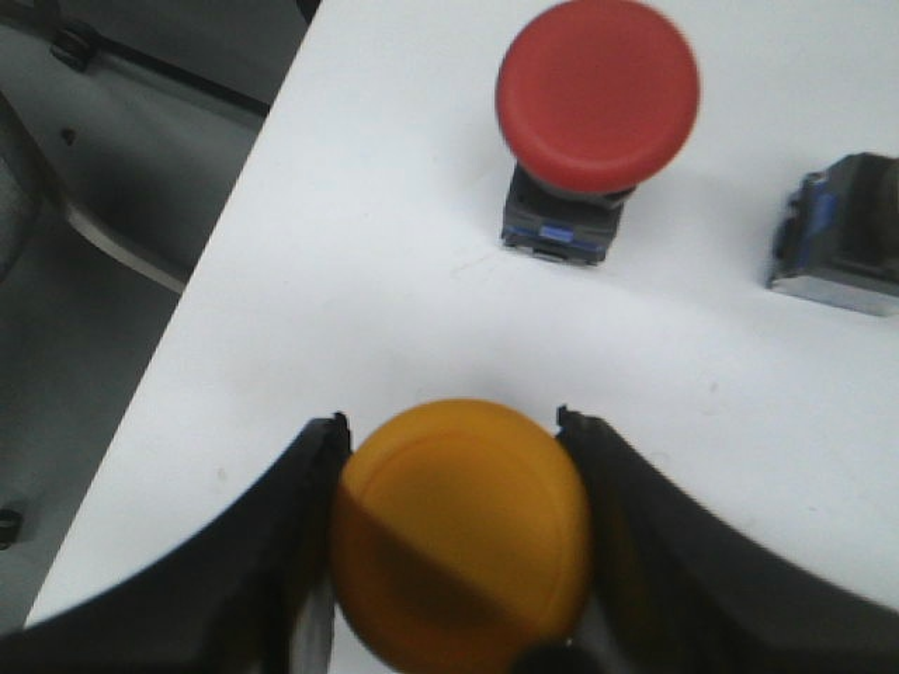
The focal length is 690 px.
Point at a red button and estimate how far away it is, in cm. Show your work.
Location: (597, 87)
Edges: (497, 96), (698, 96)
Size in pixels = 698 − 497 = 201 px
Actual size ≈ 3.8 cm
Depth = focal length × actual size ÷ size in pixels = 690 × 3.8 ÷ 201 = 13.0 cm
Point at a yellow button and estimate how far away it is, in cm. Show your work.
Location: (460, 518)
Edges: (330, 537), (589, 537)
Size in pixels = 589 − 330 = 259 px
Actual size ≈ 3.8 cm
Depth = focal length × actual size ÷ size in pixels = 690 × 3.8 ÷ 259 = 10.1 cm
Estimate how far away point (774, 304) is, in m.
0.198
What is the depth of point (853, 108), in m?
0.203
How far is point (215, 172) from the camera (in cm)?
103.2
